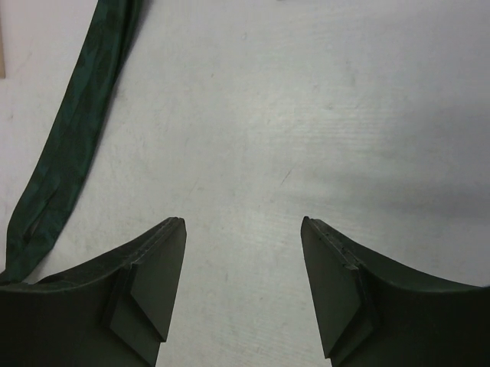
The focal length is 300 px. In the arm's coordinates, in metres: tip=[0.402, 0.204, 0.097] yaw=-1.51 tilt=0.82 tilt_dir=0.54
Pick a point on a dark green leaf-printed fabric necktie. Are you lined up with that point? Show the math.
Dark green leaf-printed fabric necktie: pixel (44, 206)
Where the gripper would land, going straight down: (291, 189)
Error right in the image ≈ -0.309 m
Error up in the image ≈ -0.048 m
Image right, in the arm's axes = (cos(yaw), sin(yaw)) = (cos(-1.51), sin(-1.51)) = (0.061, -0.998)
Image up, in the arm's axes = (-sin(yaw), cos(yaw)) = (0.998, 0.061)
Move = error right × image right + error up × image up = -0.309 × (0.061, -0.998) + (-0.048) × (0.998, 0.061) = (-0.067, 0.305) m
New position = tip + move = (0.402, 0.204) + (-0.067, 0.305) = (0.335, 0.509) m
Length of the move = √((-0.067)² + 0.305²) = 0.312 m
Lined up (within 0.02 m)? 0.312 ≥ 0.02, so no
